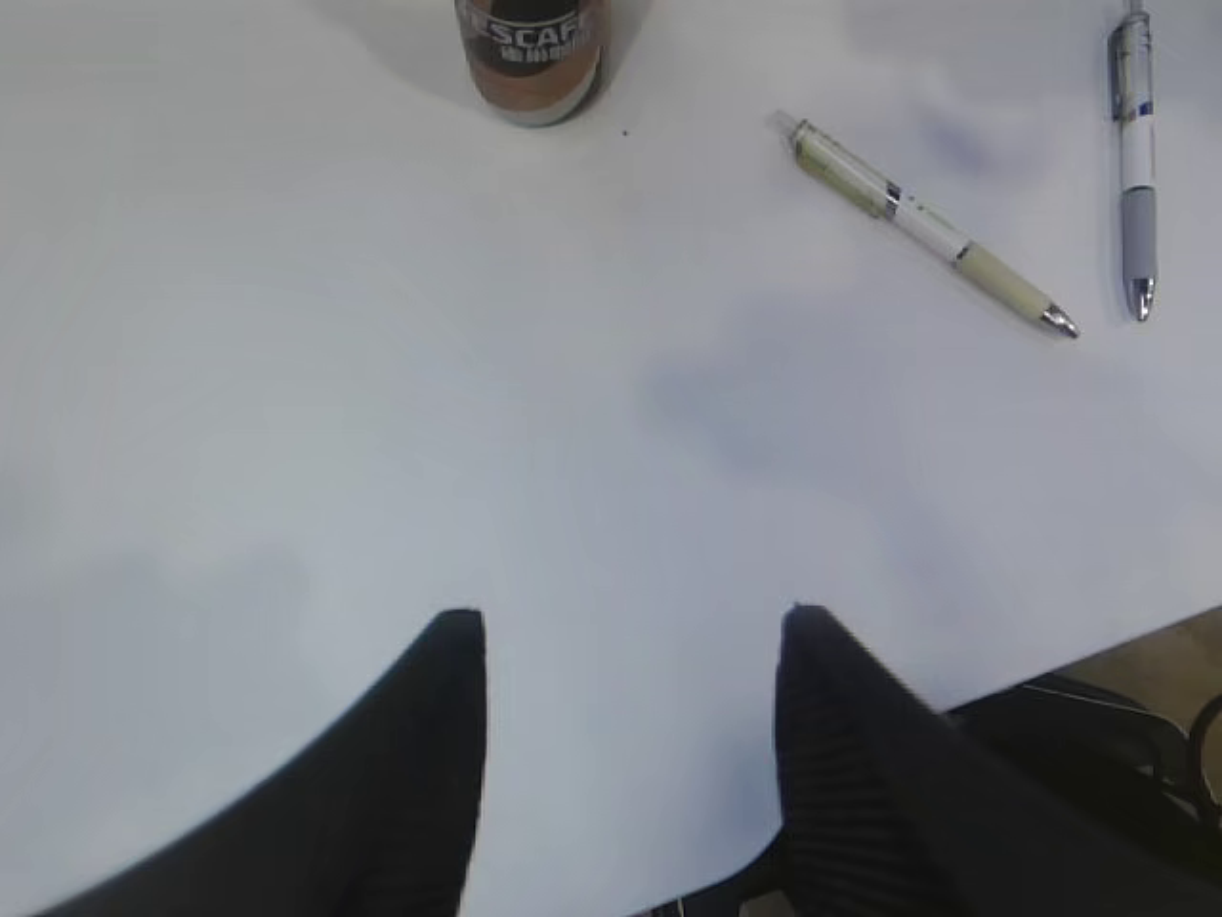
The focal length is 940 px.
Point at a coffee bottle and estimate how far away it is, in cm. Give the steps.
Position in the image: (535, 48)
Edge pixels: (466, 63), (604, 63)
Span in pixels = 604 − 466 = 138 px
Physical span ≈ 5.3 cm
Depth = focal length × physical span ÷ span in pixels = 940 × 5.3 ÷ 138 = 36.1 cm
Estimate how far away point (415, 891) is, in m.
0.085
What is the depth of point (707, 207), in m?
0.380
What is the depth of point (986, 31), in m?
0.400
